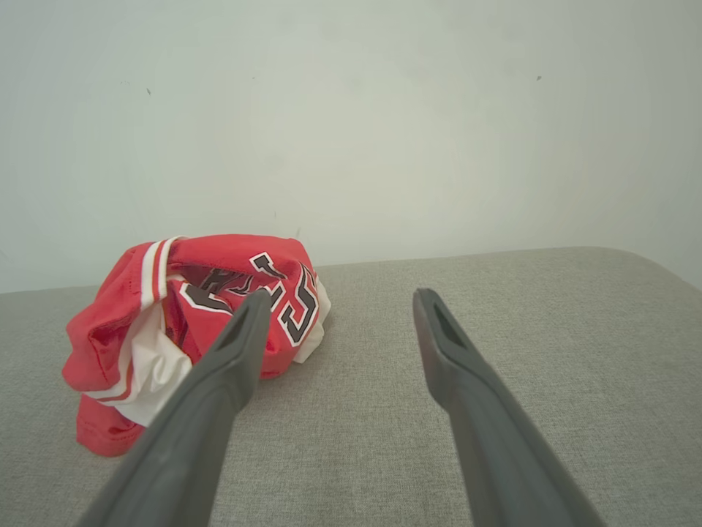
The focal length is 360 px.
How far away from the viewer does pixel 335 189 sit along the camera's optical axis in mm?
596

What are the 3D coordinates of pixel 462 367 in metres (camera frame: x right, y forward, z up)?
(0.026, 0.079, -0.024)

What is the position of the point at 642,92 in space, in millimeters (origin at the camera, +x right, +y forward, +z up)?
(420, 508, 246)

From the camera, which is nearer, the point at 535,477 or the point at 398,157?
the point at 535,477

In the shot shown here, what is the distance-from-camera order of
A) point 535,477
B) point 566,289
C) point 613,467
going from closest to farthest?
point 535,477, point 613,467, point 566,289

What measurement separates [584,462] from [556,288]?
0.210m

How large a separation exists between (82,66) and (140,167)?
0.532ft

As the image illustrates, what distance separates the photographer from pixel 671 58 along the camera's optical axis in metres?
0.490

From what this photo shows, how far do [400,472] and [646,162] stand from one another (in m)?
0.615

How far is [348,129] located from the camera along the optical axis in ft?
1.841

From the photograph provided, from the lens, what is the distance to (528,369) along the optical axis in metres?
0.259

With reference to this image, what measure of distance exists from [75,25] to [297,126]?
0.356 metres

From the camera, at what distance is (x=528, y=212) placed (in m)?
0.585

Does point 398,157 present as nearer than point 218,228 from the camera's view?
Yes

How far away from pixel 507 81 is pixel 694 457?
19.75 inches

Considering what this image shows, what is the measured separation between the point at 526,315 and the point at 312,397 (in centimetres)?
20.6

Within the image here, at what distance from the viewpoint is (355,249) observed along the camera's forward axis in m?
0.631

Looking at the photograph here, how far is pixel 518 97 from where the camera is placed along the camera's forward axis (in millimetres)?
527

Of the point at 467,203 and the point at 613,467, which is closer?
the point at 613,467

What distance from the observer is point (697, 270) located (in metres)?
0.593

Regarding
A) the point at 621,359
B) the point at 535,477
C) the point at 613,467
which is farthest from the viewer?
the point at 621,359

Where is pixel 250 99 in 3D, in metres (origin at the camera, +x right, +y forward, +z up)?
(-0.150, 0.556, 0.247)

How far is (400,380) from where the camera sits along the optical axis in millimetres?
260
